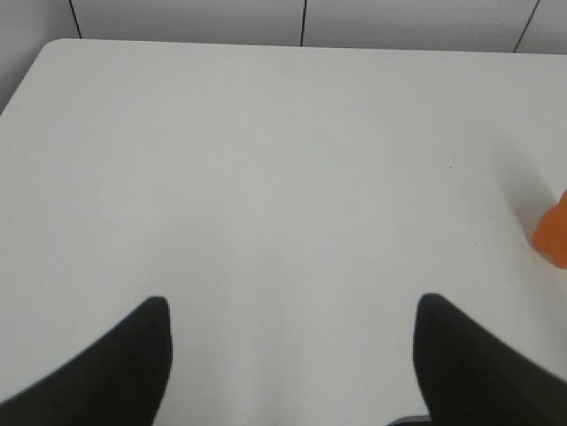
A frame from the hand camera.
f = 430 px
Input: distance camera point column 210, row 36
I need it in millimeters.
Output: Around 763 mm.
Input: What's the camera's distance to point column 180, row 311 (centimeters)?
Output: Around 37.5 cm.
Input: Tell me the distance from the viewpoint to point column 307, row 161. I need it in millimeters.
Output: Around 520 mm.
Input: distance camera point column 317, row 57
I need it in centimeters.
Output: Around 69.2 cm.
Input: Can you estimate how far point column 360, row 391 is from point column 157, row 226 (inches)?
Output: Around 9.5 in.
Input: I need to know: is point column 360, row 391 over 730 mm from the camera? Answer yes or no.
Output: No.
